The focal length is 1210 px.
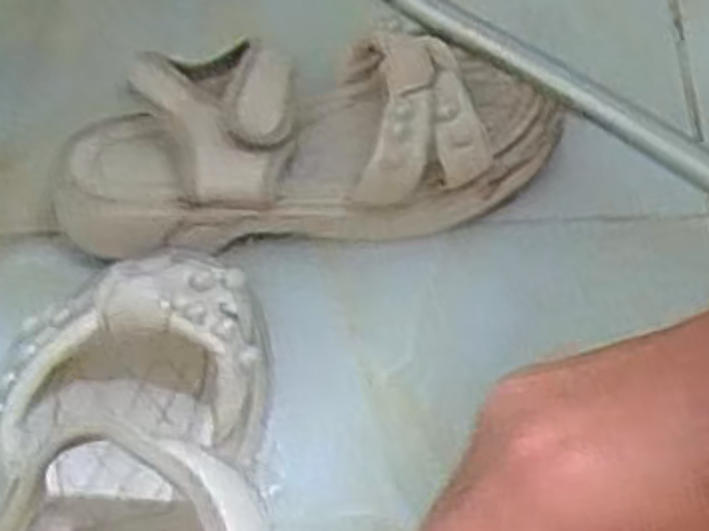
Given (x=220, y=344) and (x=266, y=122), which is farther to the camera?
(x=266, y=122)

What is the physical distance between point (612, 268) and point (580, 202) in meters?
0.029

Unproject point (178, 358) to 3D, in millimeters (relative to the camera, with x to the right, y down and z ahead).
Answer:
(-62, 33, 429)

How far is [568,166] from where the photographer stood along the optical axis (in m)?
0.476

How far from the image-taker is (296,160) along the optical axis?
481 millimetres

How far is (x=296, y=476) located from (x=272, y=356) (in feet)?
0.160

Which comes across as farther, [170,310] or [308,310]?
[308,310]

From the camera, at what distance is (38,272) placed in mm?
490

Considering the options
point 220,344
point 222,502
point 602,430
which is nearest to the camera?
point 602,430

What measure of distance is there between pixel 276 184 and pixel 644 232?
0.145m

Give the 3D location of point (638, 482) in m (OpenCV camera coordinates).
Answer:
(0.054, 0.042, 0.230)

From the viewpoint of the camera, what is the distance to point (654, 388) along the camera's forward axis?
0.801ft

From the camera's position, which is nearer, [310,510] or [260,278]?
[310,510]

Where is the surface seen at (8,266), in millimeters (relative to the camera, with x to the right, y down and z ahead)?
(-139, 0, 494)

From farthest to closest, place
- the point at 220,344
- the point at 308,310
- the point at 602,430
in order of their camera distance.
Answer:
the point at 308,310, the point at 220,344, the point at 602,430

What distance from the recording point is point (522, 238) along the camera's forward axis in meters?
0.476

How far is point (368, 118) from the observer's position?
50.1 cm

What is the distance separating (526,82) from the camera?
0.487 metres

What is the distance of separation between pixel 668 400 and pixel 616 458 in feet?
0.058

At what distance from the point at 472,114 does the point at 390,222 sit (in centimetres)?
5.4

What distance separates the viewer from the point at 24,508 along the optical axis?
34.1 cm

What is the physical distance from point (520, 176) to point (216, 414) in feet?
0.517

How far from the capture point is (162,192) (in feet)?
1.546
